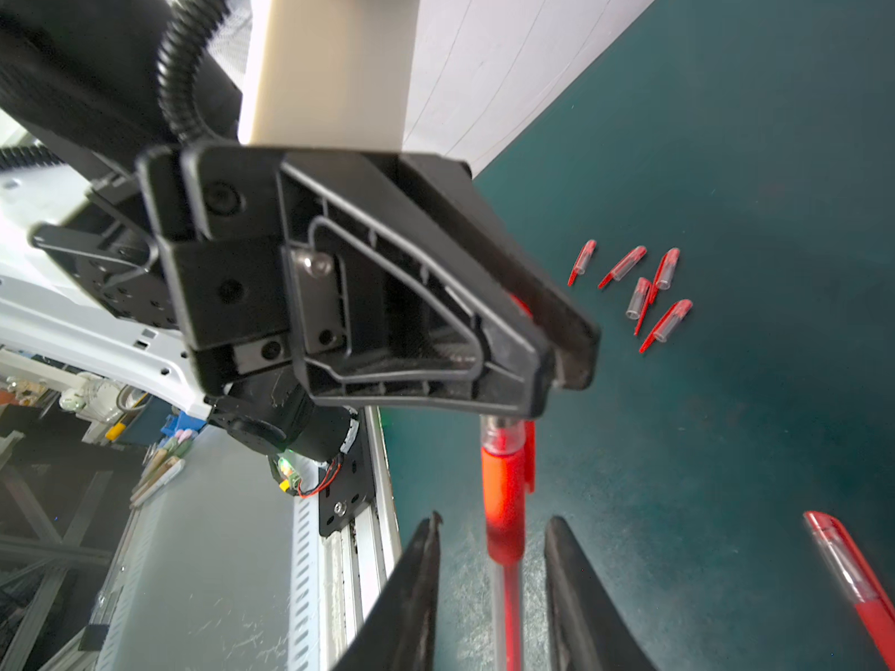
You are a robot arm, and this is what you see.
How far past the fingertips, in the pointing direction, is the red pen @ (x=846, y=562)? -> Roughly 2.1 inches.
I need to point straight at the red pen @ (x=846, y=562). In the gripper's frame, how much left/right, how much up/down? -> Right 6.8 inches, down 3.4 inches.
